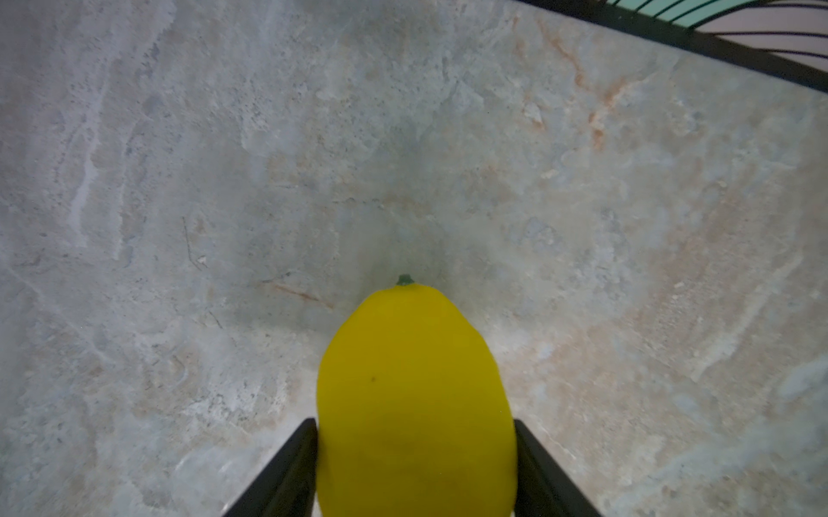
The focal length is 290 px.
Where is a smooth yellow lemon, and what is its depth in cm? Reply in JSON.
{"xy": [418, 447], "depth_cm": 7.2}
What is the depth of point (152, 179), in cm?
12.3
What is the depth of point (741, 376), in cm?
13.8
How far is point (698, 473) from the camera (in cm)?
13.9
